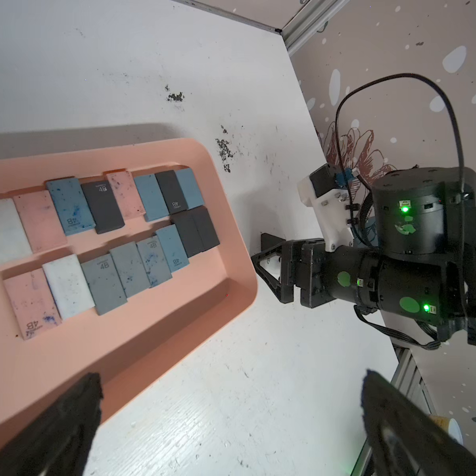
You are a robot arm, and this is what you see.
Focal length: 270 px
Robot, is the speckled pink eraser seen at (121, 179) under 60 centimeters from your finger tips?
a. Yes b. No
a
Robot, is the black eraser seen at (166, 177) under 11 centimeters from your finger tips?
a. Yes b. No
b
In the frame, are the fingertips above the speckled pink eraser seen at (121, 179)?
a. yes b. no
b
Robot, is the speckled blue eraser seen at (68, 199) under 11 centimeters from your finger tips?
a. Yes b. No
b
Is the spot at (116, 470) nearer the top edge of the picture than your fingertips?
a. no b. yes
a
